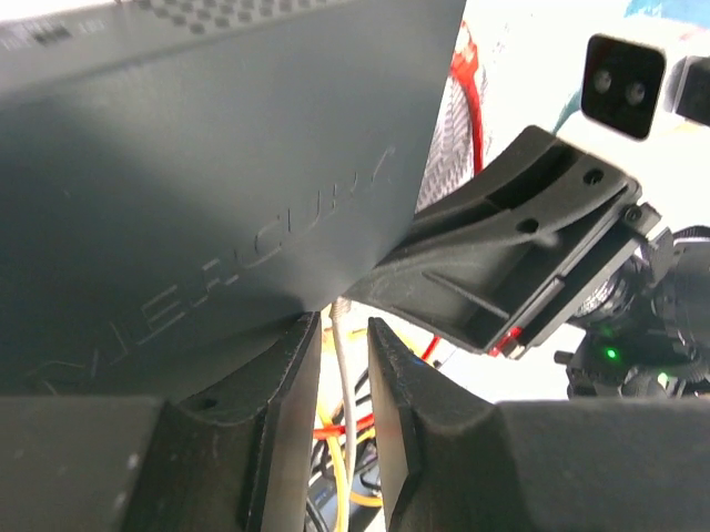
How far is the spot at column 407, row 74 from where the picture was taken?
123 mm.

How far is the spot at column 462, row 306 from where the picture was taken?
203 mm.

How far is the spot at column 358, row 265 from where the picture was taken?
170 mm.

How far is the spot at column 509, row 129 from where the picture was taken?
320 mm.

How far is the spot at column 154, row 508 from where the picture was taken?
31 mm.

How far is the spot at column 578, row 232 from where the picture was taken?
179 mm.

